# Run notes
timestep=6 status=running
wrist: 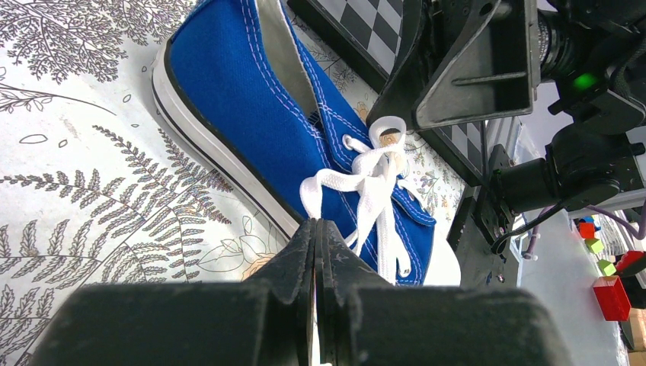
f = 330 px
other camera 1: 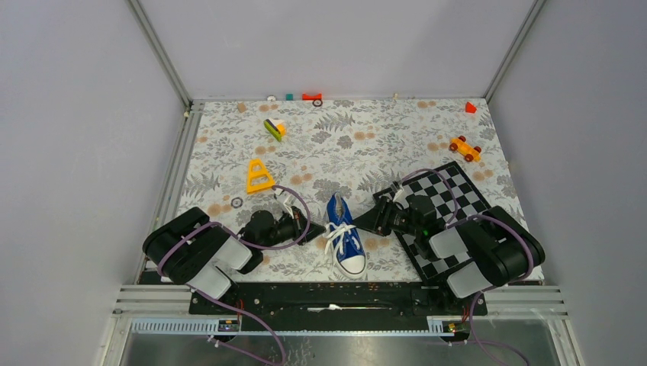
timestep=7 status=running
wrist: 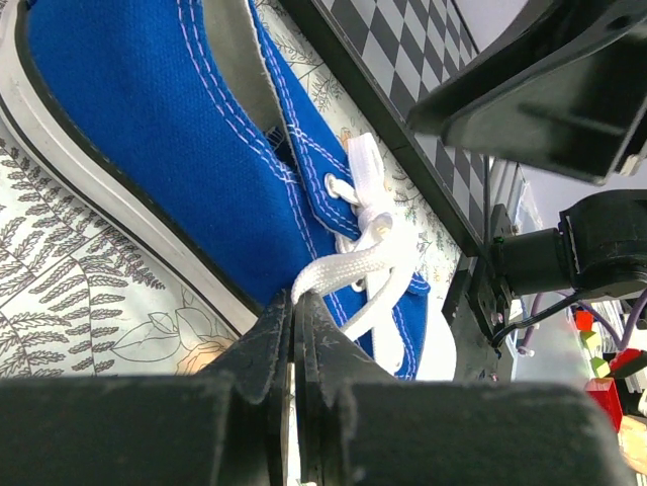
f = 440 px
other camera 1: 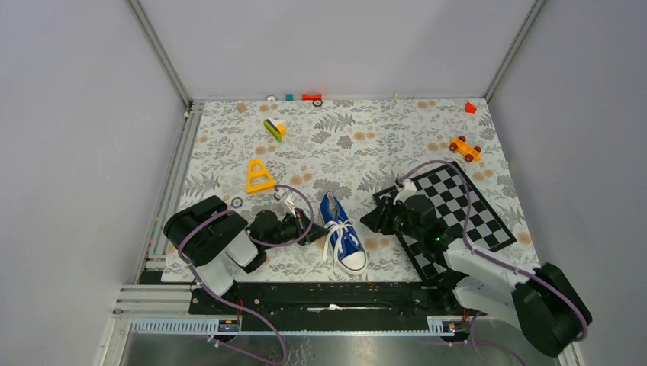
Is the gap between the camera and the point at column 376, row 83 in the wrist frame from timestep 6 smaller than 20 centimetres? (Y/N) N
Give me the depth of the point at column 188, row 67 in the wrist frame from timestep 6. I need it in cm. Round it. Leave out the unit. 15
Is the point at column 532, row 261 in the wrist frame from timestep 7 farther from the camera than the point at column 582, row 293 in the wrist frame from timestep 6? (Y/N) N
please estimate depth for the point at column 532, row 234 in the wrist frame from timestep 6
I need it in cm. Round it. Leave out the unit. 49
